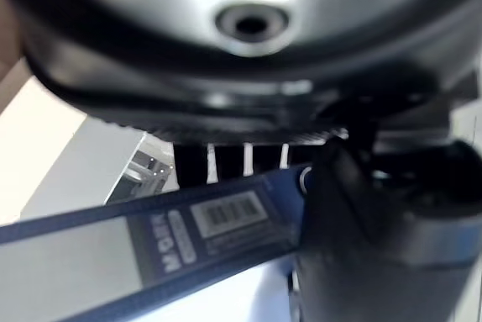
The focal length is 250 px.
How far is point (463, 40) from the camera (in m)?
0.042
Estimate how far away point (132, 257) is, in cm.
7.4
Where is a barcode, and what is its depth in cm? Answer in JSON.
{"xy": [224, 214], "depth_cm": 8.5}
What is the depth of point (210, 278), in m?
0.073
